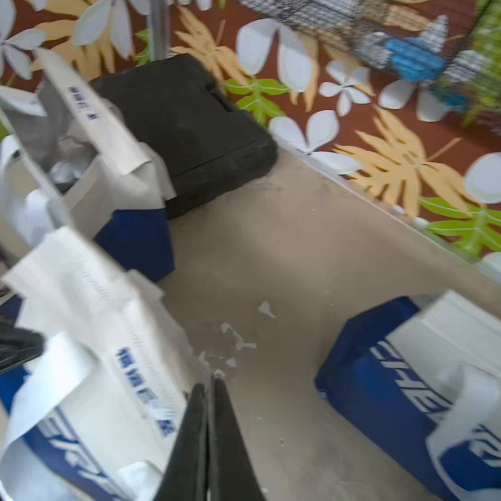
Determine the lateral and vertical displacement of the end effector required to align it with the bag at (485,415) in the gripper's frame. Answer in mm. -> right: 231 millimetres; down: 160 millimetres
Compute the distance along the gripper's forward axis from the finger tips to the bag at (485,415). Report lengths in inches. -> 4.1 inches
